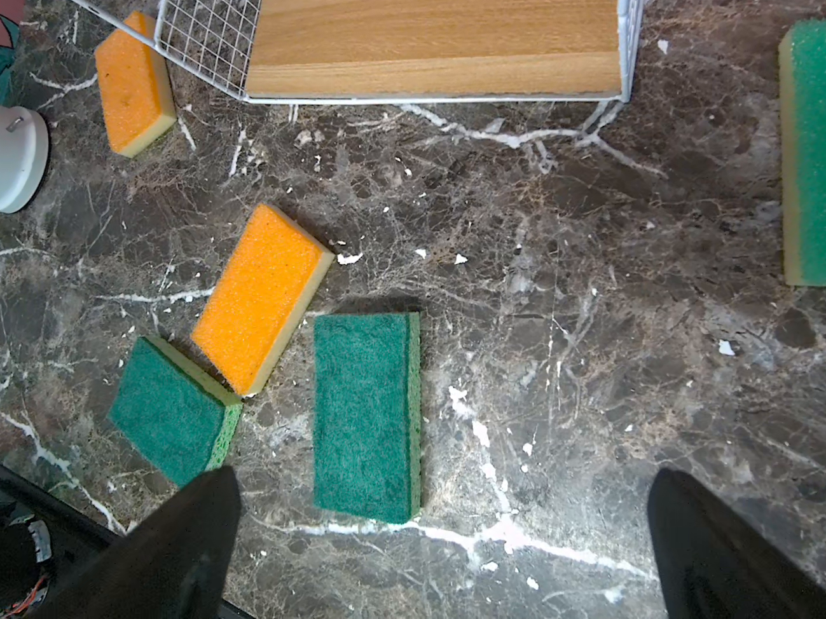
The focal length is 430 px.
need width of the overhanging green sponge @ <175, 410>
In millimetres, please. 80 mm
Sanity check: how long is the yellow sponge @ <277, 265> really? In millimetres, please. 118 mm
